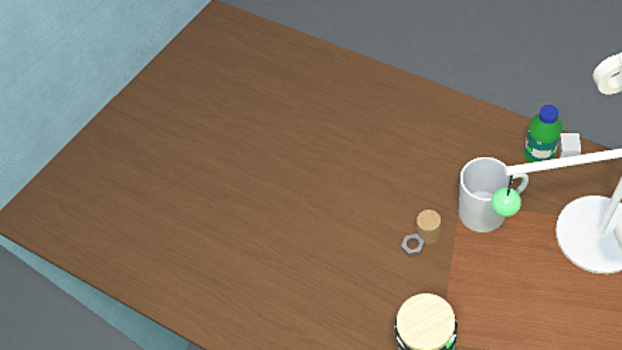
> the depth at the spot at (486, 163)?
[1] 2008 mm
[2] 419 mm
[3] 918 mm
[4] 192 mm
[3] 918 mm
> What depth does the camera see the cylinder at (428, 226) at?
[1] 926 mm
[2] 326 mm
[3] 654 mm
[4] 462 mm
[1] 926 mm
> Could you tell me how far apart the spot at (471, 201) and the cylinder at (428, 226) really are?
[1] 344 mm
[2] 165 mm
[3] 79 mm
[3] 79 mm
